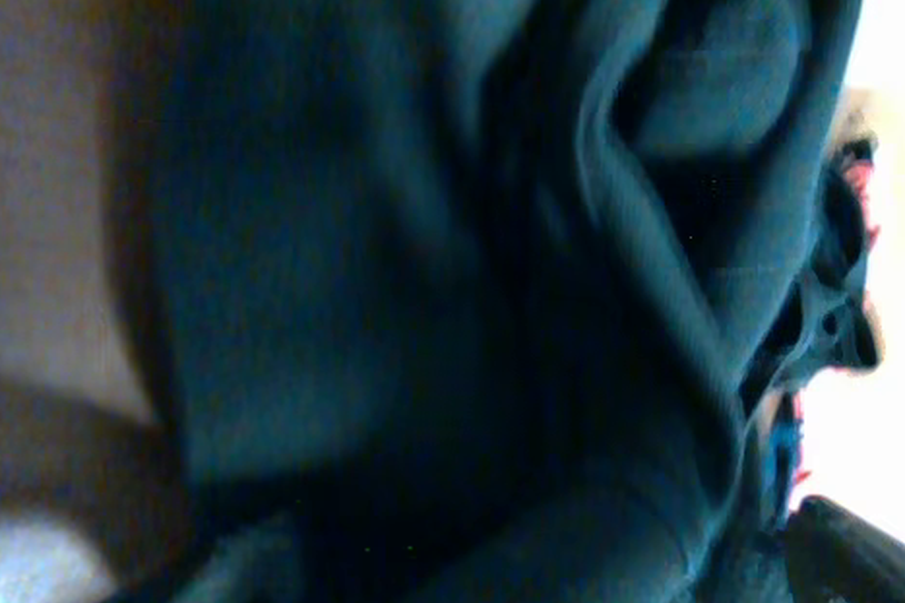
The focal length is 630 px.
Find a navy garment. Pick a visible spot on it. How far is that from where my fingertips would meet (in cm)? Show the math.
Where the fingertips would meet: pixel (539, 529), depth ≈ 9.5 cm
Navy garment: pixel (469, 326), depth ≈ 9.8 cm
Ahead = object depth − fingertip depth = 9.8 − 9.5 = 0.3 cm
Right of the fingertips ≈ -1.1 cm
Down from the fingertips ≈ -3.1 cm
Straight-line distance = √(ahead² + right² + down²) = √(0.3² + (-1.1)² + (-3.1)²) = 3.3 cm
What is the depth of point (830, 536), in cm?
8.2
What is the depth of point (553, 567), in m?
0.076
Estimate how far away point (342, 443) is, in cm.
9.0
